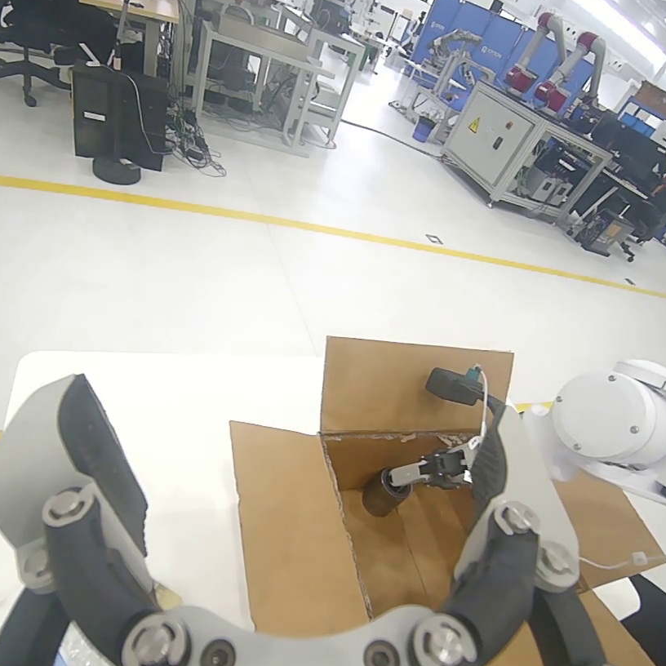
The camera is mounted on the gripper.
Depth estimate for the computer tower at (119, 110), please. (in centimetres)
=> roughly 201.7 cm
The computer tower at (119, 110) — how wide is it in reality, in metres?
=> roughly 0.470 m
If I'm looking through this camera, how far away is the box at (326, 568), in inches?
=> roughly 14.0 in
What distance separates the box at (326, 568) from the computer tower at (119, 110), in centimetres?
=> roughly 256.0 cm
